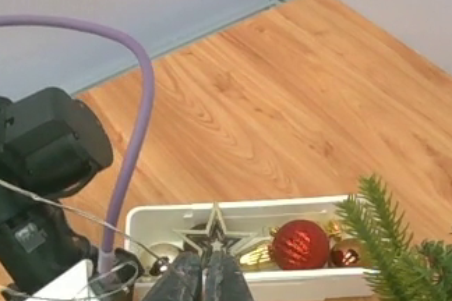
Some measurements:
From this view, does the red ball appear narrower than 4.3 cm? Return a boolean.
False
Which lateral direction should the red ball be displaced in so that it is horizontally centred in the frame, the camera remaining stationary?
Left
